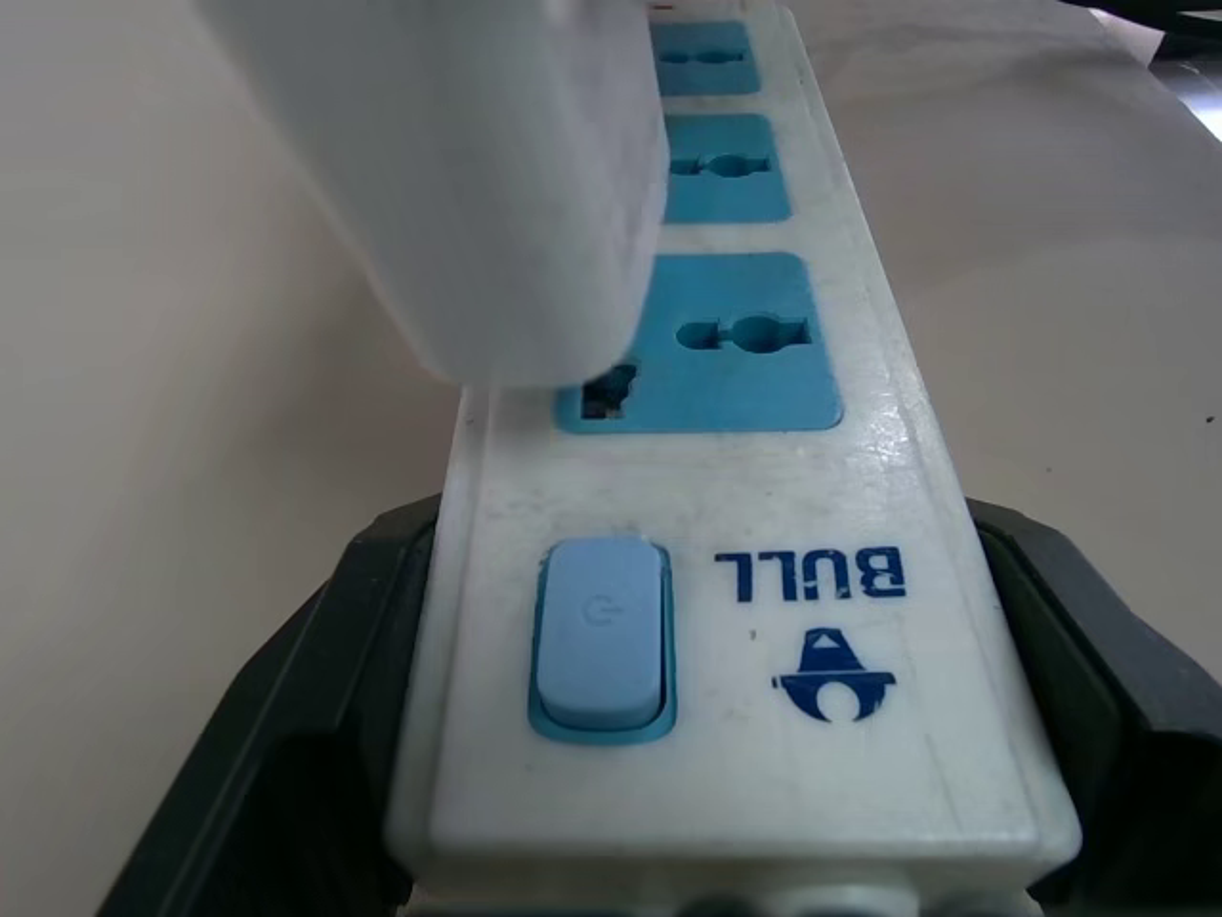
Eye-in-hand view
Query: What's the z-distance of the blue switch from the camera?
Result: It's 0.065 meters away.
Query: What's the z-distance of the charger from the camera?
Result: It's 0.056 meters away.
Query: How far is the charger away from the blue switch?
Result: It comes to 0.039 meters.
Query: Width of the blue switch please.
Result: About 0.012 meters, judging by the image.
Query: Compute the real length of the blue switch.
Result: around 0.018 meters
